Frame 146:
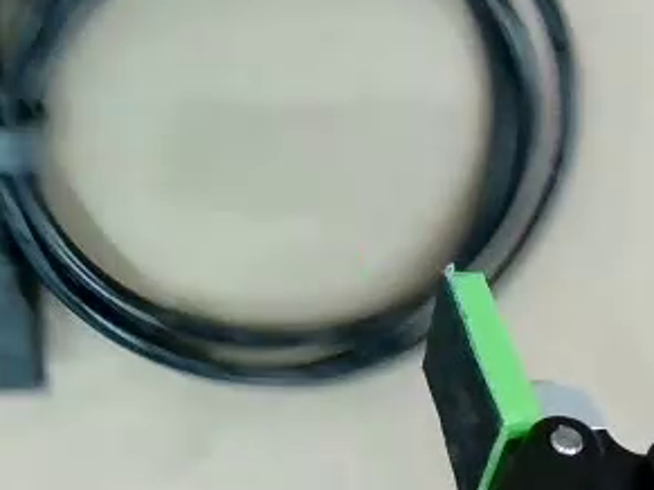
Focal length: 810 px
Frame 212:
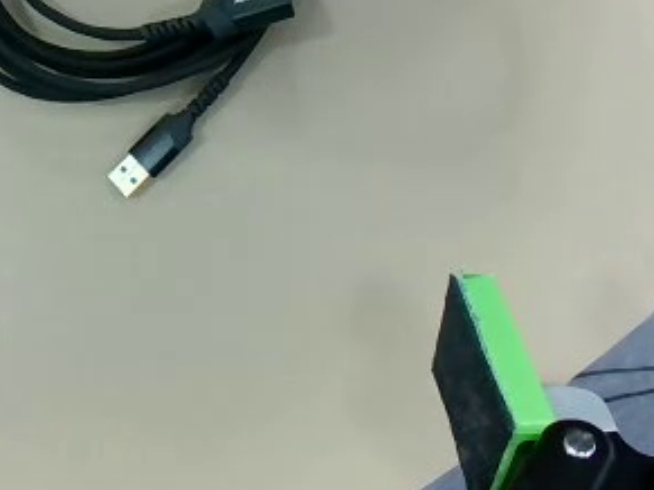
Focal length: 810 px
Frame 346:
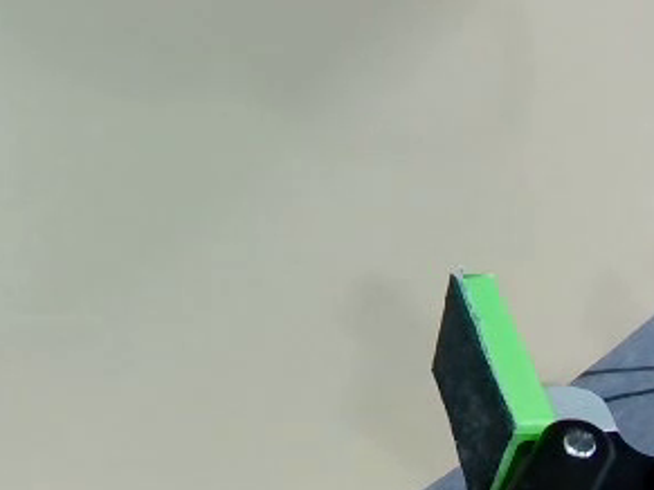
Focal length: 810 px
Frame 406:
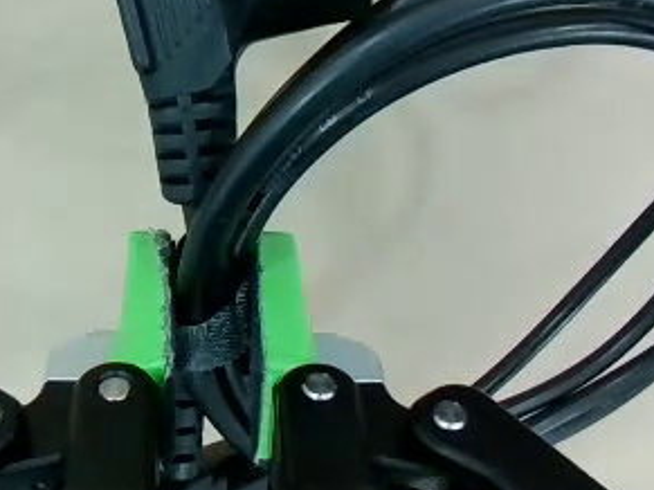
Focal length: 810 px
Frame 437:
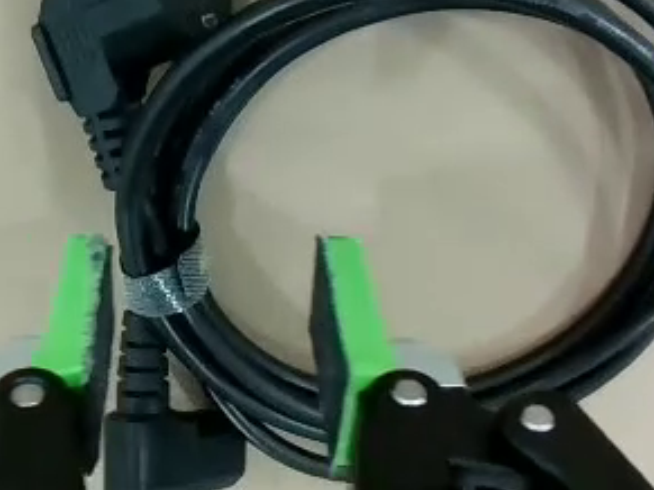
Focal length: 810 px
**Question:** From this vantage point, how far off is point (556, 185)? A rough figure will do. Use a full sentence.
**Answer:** The estimated depth of point (556, 185) from the camera is 21 cm.

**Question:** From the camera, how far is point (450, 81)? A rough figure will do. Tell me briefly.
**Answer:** The distance from the camera to point (450, 81) is 19 cm.

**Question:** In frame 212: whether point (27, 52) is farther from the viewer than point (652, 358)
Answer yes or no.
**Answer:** No

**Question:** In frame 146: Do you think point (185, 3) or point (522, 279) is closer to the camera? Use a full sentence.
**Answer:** Comparing point (185, 3) and point (522, 279), the smaller distance from the camera belongs to point (185, 3).

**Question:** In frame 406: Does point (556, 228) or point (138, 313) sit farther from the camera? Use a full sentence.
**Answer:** Of point (556, 228) and point (138, 313), the one farther from the camera is point (556, 228).

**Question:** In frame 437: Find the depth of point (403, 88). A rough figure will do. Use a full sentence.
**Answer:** As far as I can tell, point (403, 88) is 19 cm from the camera.

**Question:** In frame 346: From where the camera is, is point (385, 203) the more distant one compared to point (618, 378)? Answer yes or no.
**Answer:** No

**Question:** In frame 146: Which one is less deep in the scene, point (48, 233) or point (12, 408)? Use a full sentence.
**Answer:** When point (48, 233) and point (12, 408) are compared by distance to the camera, the closer is point (48, 233).

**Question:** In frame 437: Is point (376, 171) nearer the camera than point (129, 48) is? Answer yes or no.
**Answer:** No

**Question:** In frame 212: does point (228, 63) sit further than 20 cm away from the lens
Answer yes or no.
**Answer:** Yes

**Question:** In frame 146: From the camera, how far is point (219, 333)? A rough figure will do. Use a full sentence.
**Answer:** The estimated depth of point (219, 333) from the camera is 24 cm.

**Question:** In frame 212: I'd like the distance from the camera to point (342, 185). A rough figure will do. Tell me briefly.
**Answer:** Point (342, 185) is at a depth of 31 cm.

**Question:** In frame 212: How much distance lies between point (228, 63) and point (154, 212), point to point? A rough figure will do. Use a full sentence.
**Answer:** The real-world distance between point (228, 63) and point (154, 212) is approximately 6 cm.

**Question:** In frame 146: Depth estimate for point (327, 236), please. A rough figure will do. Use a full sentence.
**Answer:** Seen from the camera, point (327, 236) lies at a depth of 23 cm.

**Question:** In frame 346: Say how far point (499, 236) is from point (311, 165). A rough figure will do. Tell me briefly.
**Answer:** Straight-line distance, point (499, 236) to point (311, 165): 8 cm.

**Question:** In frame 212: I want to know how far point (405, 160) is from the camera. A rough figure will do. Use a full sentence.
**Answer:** As far as I can tell, point (405, 160) is 31 cm from the camera.

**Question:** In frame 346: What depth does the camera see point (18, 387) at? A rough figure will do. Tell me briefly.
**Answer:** The range from the camera to point (18, 387) is 30 cm.

